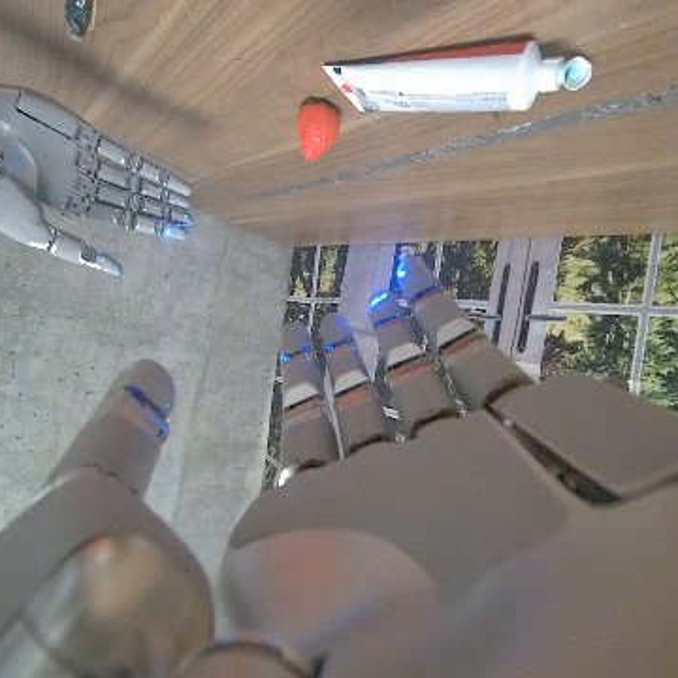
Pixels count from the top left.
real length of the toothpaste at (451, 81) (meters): 0.19
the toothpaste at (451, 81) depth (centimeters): 29
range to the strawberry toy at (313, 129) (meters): 0.40
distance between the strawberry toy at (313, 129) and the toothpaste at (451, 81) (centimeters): 15
